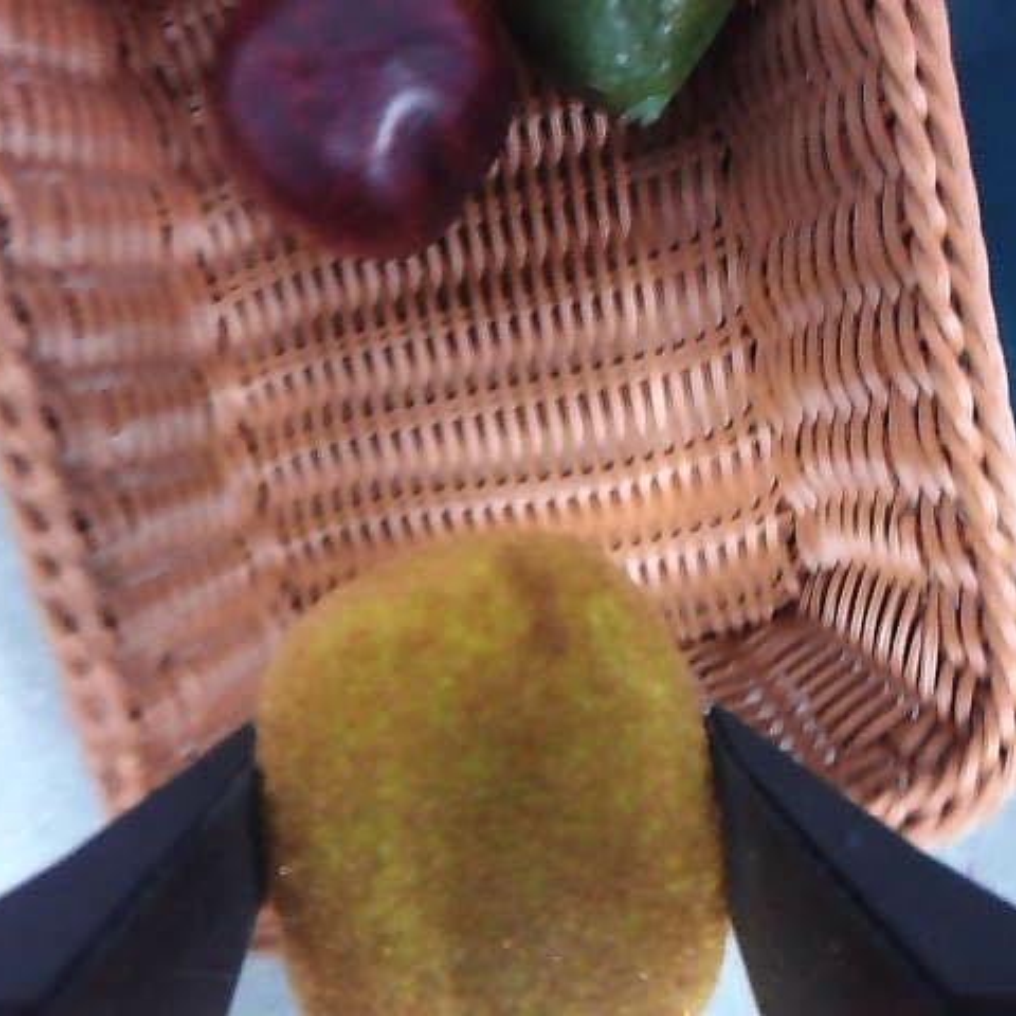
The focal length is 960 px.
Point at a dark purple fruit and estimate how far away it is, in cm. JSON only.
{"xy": [363, 106], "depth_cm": 18.1}
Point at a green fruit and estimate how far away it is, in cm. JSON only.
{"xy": [485, 752], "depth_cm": 9.9}
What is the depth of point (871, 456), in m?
0.205
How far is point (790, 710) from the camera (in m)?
0.220
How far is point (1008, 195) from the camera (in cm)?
23.3
